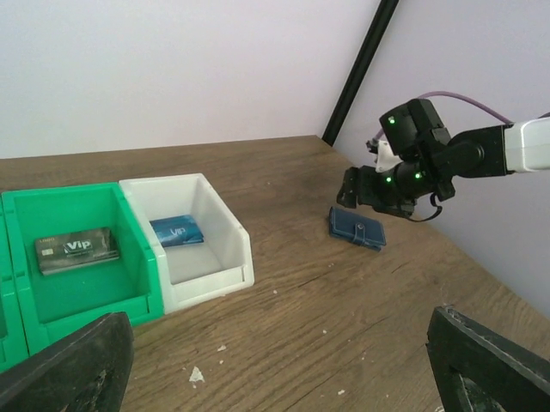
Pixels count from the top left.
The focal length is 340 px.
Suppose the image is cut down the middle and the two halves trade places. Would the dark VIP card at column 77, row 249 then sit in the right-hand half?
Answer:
yes
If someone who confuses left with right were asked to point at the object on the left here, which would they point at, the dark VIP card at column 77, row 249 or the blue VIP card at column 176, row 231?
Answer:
the blue VIP card
